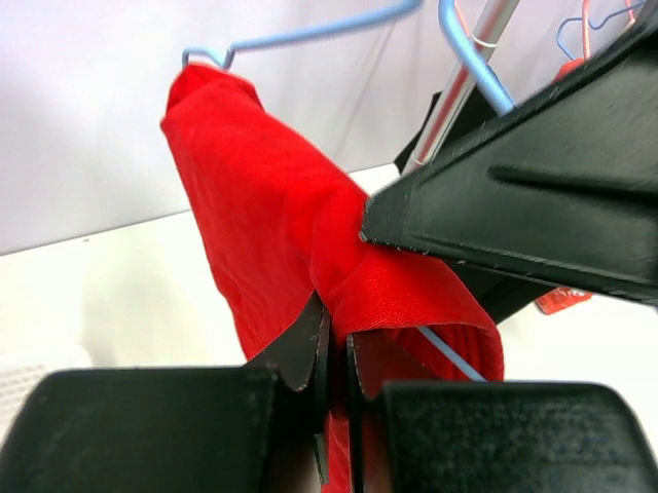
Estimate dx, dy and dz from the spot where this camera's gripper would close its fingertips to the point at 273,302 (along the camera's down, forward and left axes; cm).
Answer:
(0.5, 3.0, 2.8)

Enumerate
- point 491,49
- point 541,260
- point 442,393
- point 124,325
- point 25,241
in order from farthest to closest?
point 25,241 > point 124,325 > point 491,49 > point 541,260 > point 442,393

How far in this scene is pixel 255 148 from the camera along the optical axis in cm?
17.1

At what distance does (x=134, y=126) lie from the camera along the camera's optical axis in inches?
20.02

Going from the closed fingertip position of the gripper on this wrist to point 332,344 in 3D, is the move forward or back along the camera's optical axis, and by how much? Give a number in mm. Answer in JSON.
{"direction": "back", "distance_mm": 49}

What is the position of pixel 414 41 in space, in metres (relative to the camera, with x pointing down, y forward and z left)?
(-0.293, 0.569, -0.115)

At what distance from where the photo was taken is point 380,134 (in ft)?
2.256

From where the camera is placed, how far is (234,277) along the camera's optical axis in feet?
0.678

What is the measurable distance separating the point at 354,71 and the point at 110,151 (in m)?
0.348

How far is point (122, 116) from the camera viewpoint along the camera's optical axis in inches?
19.40

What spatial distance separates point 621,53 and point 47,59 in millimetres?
514

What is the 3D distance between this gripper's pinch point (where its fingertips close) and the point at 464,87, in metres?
0.263

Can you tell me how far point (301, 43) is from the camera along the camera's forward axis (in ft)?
1.671

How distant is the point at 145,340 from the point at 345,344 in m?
0.502

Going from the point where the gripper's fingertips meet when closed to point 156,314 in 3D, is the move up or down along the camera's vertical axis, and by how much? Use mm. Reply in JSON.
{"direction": "down", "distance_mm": 73}

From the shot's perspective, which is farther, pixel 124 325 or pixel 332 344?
pixel 124 325

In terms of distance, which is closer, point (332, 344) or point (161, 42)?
point (332, 344)

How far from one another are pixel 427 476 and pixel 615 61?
0.101 meters

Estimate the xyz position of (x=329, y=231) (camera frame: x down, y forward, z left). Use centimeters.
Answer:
(-0.5, 12.8, 0.2)

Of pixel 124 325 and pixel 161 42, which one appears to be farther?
pixel 124 325

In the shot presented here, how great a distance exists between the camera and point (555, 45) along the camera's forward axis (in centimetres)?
67.7

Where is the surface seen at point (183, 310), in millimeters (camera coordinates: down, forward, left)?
(87, 550, 207)

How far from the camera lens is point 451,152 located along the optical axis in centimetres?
10.3

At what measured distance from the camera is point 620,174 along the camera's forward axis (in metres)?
0.089

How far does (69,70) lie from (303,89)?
0.280m

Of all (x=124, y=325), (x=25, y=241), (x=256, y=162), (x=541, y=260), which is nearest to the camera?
(x=541, y=260)

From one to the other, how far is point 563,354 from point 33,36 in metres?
0.731
